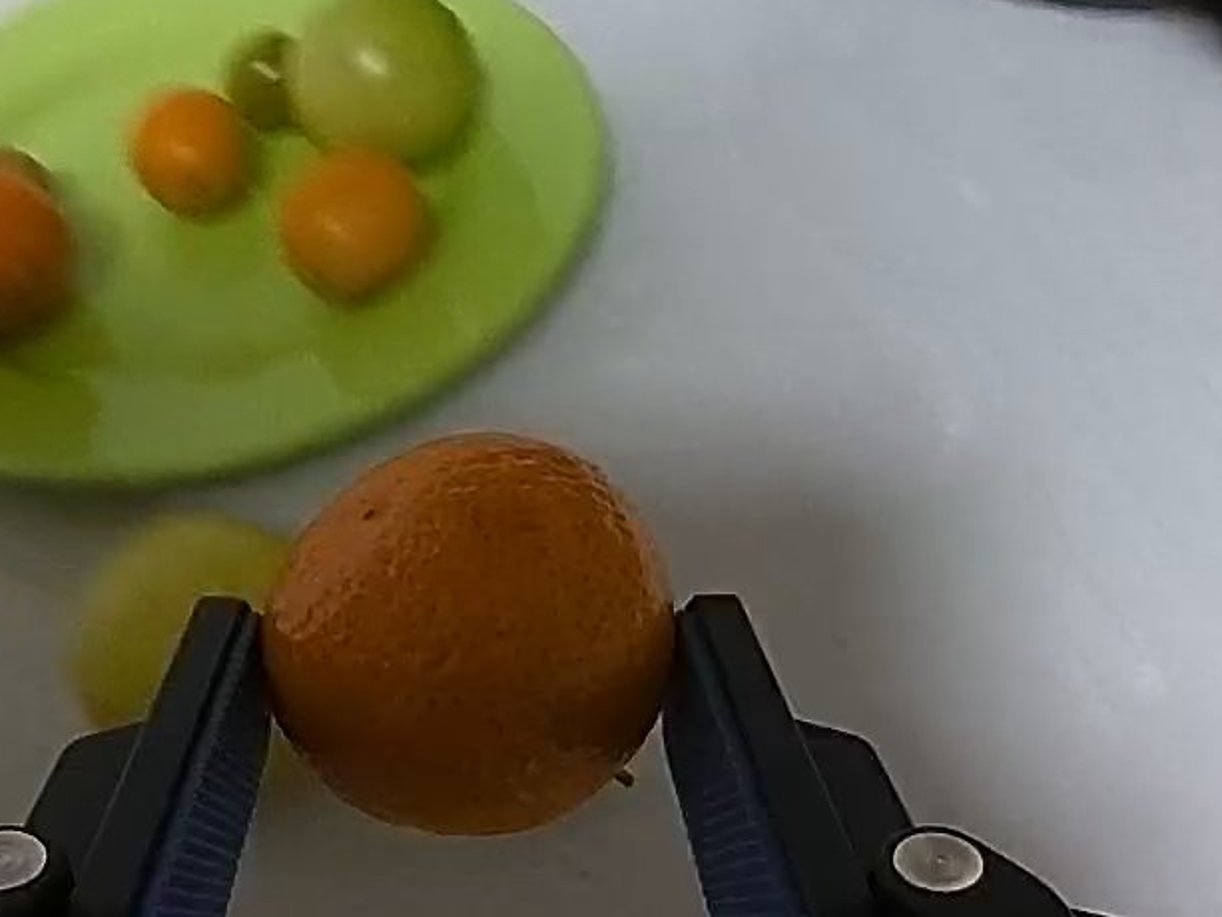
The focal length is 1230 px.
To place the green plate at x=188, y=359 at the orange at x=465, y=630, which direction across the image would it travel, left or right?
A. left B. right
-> B. right
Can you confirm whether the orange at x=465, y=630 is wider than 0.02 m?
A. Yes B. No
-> A. Yes
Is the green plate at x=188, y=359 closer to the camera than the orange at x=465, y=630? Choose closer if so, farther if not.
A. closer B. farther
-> B. farther
